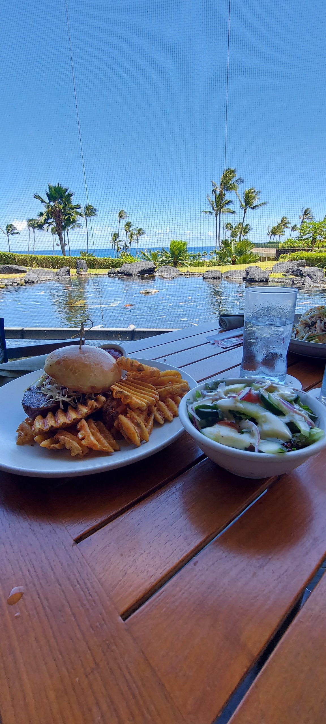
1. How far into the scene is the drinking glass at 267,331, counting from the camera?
The drinking glass at 267,331 sits about 0.529 meters away.
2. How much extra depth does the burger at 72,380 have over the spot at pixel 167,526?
Just about 0.122 meters.
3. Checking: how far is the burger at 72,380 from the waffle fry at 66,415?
I get 0.049 meters.
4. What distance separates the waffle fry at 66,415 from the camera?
Looks like 0.372 meters.
